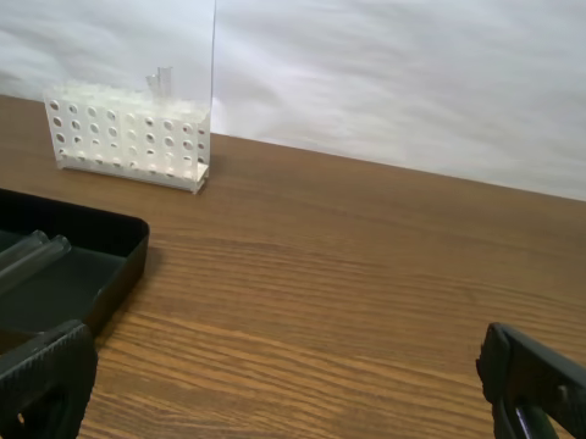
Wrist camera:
Prompt: If the white perforated plastic rack located at (130, 134) were shoved to the right across the picture, would it head toward the edge or the middle?
[A] the edge [B] the middle
Response: [B] the middle

Prompt: Which side, left or right, should the arm veer to deliberately nudge the white perforated plastic rack located at (130, 134)?
[A] left [B] right
Response: [A] left

